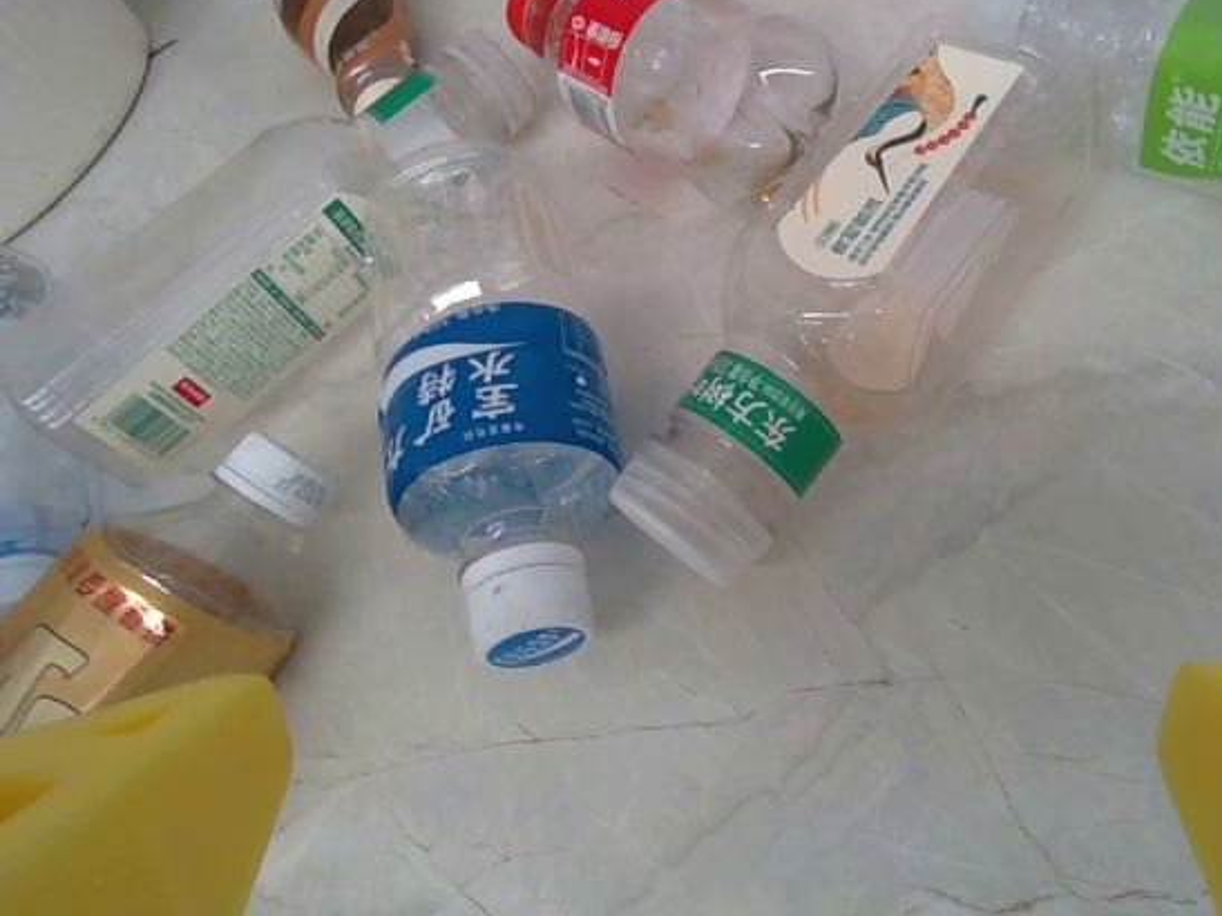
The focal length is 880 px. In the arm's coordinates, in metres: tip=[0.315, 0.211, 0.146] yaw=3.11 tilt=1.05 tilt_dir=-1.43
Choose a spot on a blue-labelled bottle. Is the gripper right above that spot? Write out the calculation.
Blue-labelled bottle: at (494, 403)
Going straight down, the gripper lands at: (886, 830)
Error right in the image ~ -0.079 m
Error up in the image ~ 0.094 m
Image right, in the arm's axes = (cos(yaw), sin(yaw)) = (cos(3.11), sin(3.11)) = (-1.000, 0.032)
Image up, in the arm's axes = (-sin(yaw), cos(yaw)) = (-0.032, -1.000)
Move = error right * image right + error up * image up = -0.079 * (-1.000, 0.032) + 0.094 * (-0.032, -1.000) = (0.076, -0.097) m
New position = tip + move = (0.315, 0.211) + (0.076, -0.097) = (0.391, 0.114) m
Length of the move = sqrt(0.076**2 + (-0.097)**2) = 0.123 m
Lined up (within 0.02 m)? 0.123 >= 0.02, so no
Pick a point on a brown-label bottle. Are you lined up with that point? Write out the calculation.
Brown-label bottle: at (340, 5)
Going straight down, the gripper lands at: (886, 830)
Error right in the image ~ -0.189 m
Error up in the image ~ 0.315 m
Image right, in the arm's axes = (cos(yaw), sin(yaw)) = (cos(3.11), sin(3.11)) = (-1.000, 0.032)
Image up, in the arm's axes = (-sin(yaw), cos(yaw)) = (-0.032, -1.000)
Move = error right * image right + error up * image up = -0.189 * (-1.000, 0.032) + 0.315 * (-0.032, -1.000) = (0.179, -0.321) m
New position = tip + move = (0.315, 0.211) + (0.179, -0.321) = (0.494, -0.110) m
Length of the move = sqrt(0.179**2 + (-0.321)**2) = 0.368 m
Lined up (within 0.02 m)? 0.368 >= 0.02, so no
